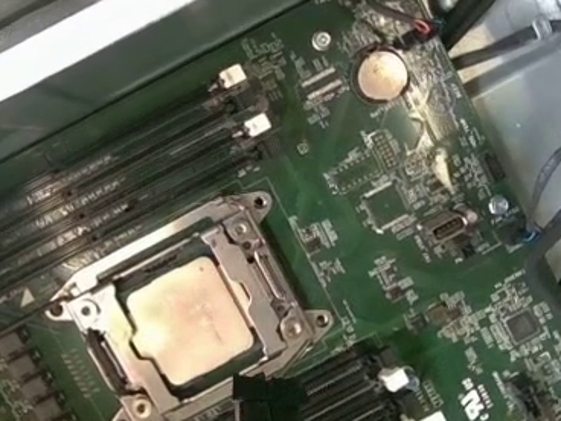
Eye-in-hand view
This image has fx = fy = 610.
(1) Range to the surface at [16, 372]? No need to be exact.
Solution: Approx. 0.24 m
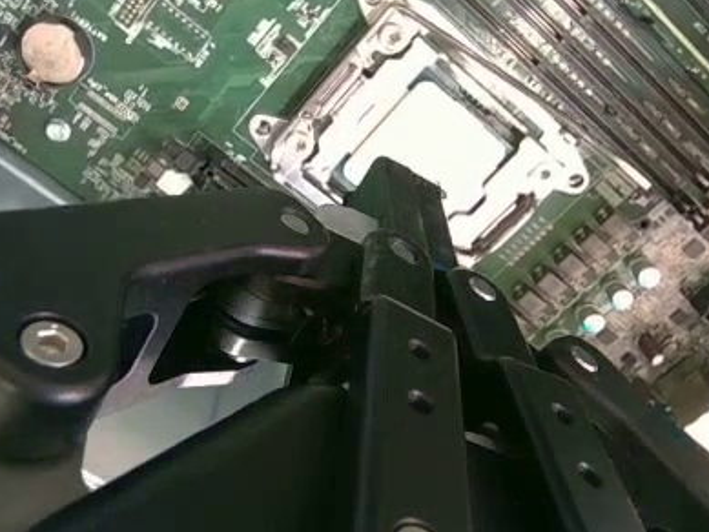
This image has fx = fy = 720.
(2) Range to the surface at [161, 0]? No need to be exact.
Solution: Approx. 0.23 m
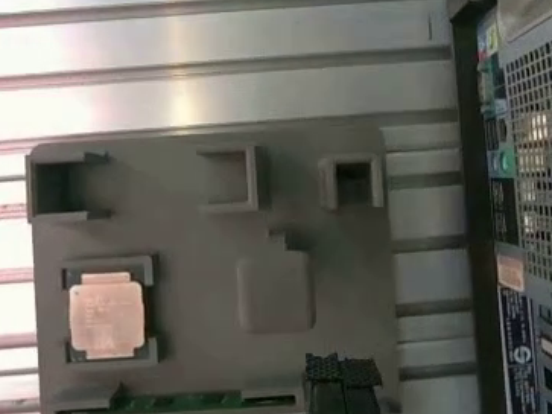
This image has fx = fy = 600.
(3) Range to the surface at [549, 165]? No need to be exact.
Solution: Approx. 0.27 m
